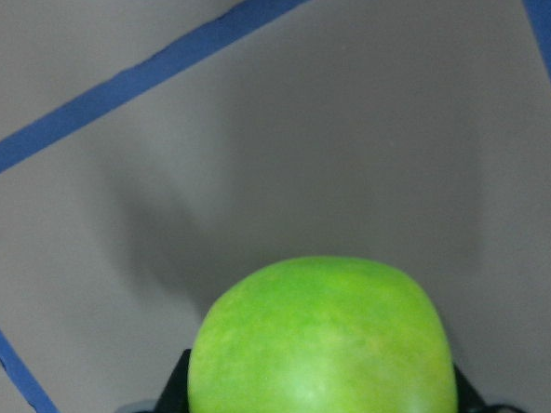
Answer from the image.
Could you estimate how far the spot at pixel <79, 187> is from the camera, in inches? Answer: Around 6.3 inches.
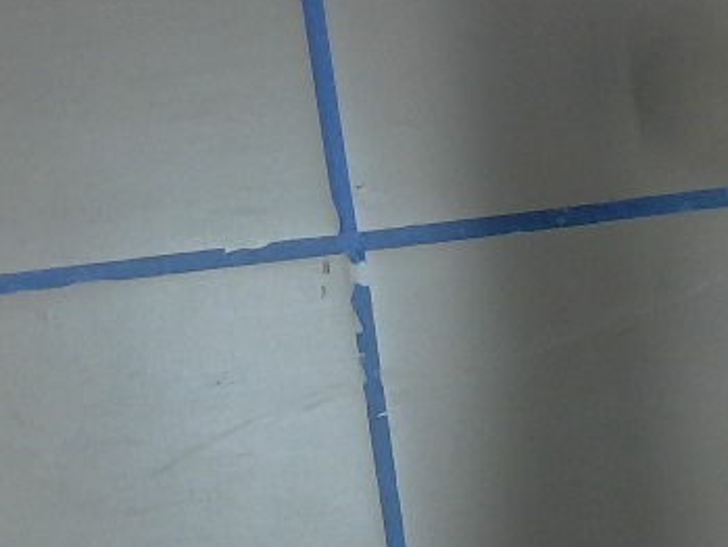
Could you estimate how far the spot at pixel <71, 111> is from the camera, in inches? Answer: Around 18.6 inches.
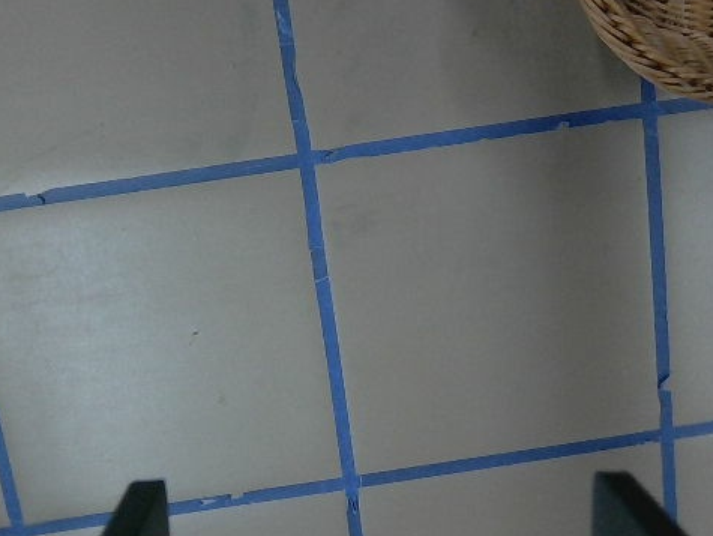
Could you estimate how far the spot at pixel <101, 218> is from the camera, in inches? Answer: Around 18.2 inches.
